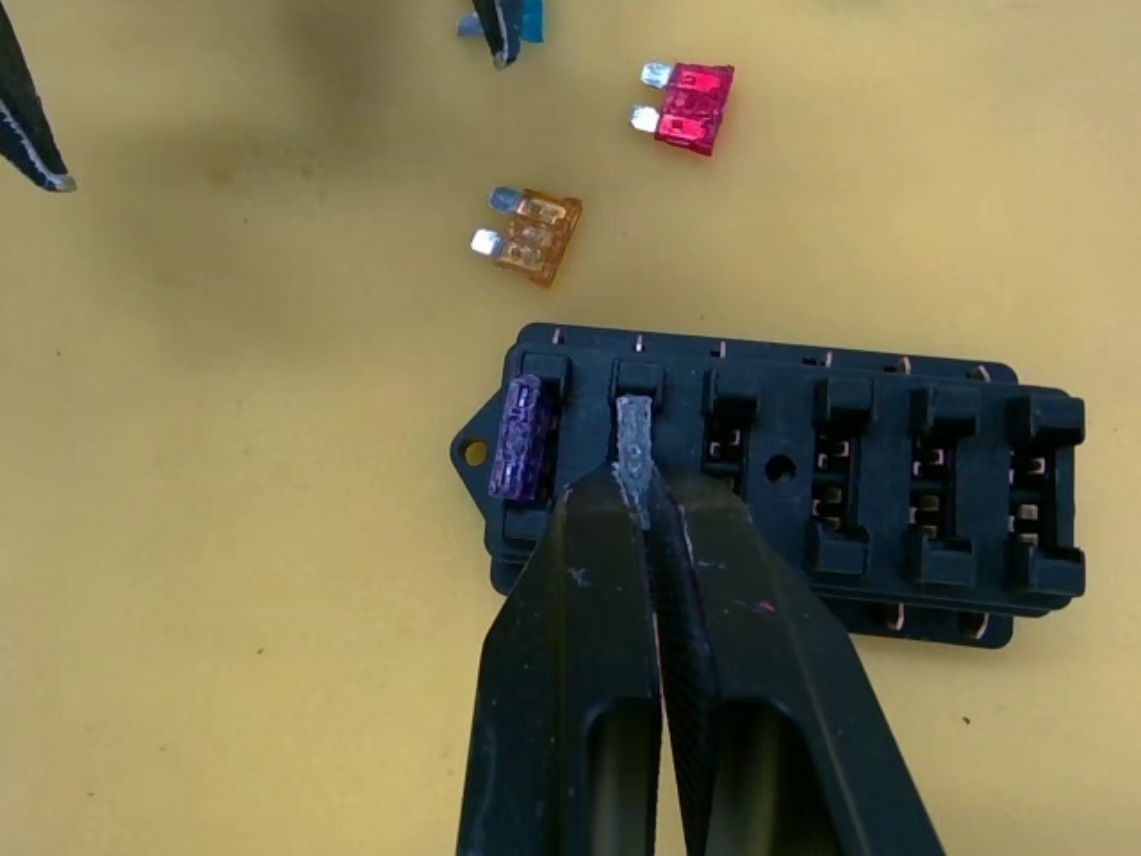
(1) hey which is further back, the orange fuse seen at [541, 227] or the black fuse box seen at [910, 480]
A: the orange fuse
B: the black fuse box
Solution: A: the orange fuse
